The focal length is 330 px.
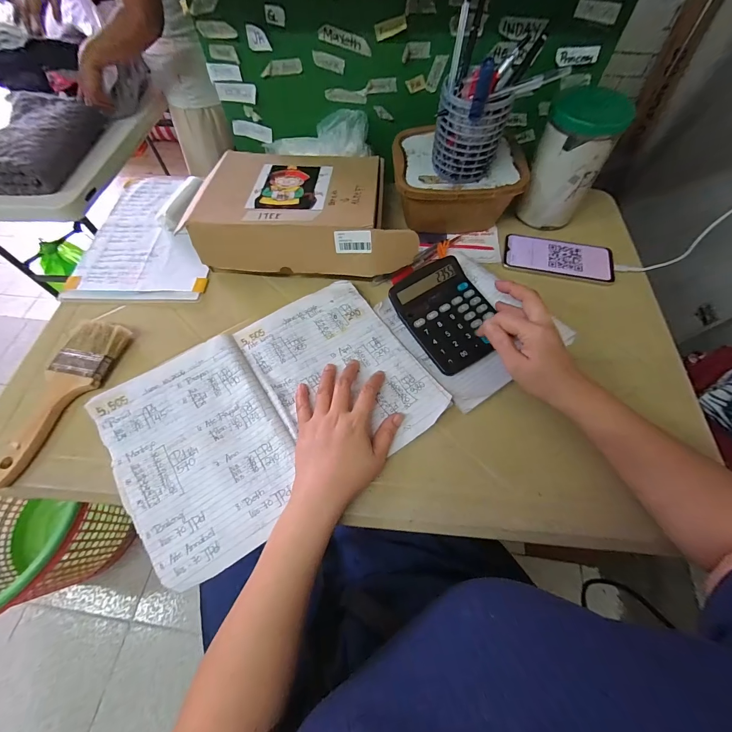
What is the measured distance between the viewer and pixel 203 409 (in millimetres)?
403

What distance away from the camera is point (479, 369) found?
0.428 m

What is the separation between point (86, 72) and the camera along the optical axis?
0.885 meters

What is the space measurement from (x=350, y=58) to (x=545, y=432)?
598mm

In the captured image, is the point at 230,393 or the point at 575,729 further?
the point at 230,393

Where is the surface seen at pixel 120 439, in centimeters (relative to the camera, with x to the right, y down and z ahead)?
(-28.6, 8.6, 38.5)

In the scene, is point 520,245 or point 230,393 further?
point 520,245

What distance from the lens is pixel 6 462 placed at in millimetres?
374

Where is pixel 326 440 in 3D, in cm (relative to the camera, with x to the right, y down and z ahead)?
(-4.2, 8.0, 35.3)

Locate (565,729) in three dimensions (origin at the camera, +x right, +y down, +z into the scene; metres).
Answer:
(0.105, 0.190, 0.173)

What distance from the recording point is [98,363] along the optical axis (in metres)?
0.431

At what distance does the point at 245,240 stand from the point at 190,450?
28.5cm

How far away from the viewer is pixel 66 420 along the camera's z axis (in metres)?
0.409

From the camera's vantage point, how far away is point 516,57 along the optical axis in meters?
0.398

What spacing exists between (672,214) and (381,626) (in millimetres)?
1521

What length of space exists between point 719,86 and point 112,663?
88.68 inches

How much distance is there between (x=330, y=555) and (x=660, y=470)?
443mm

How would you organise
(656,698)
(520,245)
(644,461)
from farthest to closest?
(520,245) → (644,461) → (656,698)

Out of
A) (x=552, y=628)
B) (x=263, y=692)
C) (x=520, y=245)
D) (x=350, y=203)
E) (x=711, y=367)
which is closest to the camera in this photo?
(x=552, y=628)

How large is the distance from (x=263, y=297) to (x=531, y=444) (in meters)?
0.429

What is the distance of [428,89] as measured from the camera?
51.7 cm

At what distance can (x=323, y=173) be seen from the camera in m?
0.515

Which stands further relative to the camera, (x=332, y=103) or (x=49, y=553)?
(x=49, y=553)
